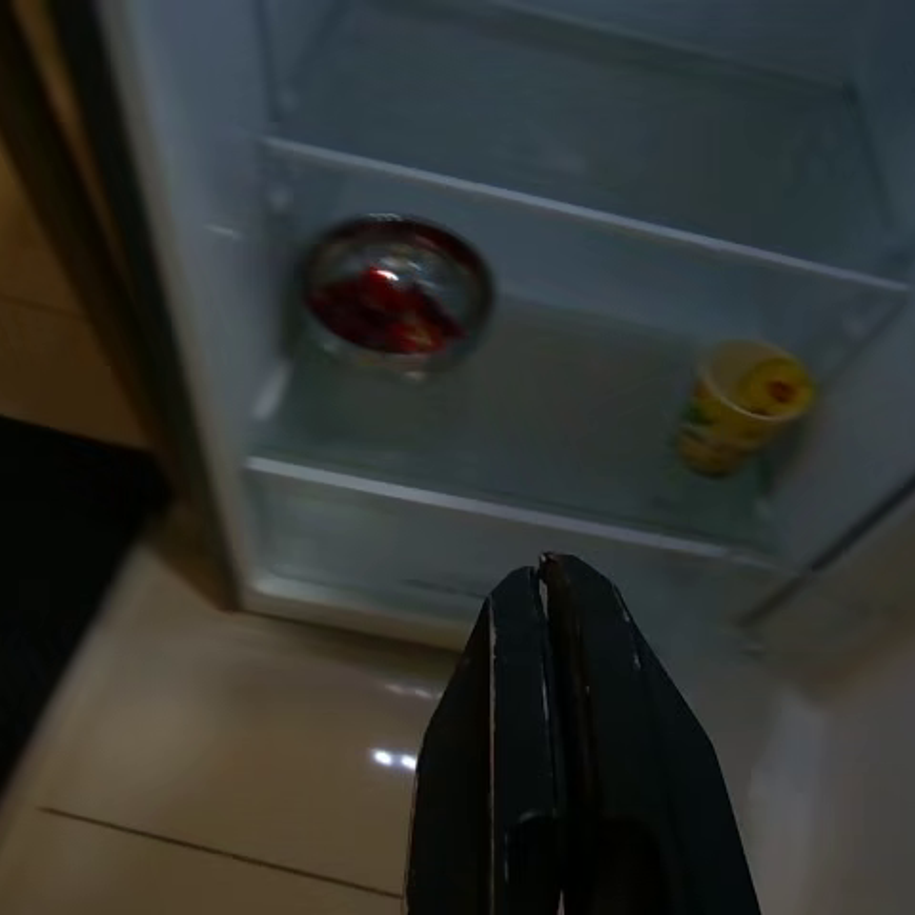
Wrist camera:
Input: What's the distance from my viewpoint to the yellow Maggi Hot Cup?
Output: About 0.60 metres
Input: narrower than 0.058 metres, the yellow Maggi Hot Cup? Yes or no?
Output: No
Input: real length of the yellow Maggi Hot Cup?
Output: About 0.11 metres
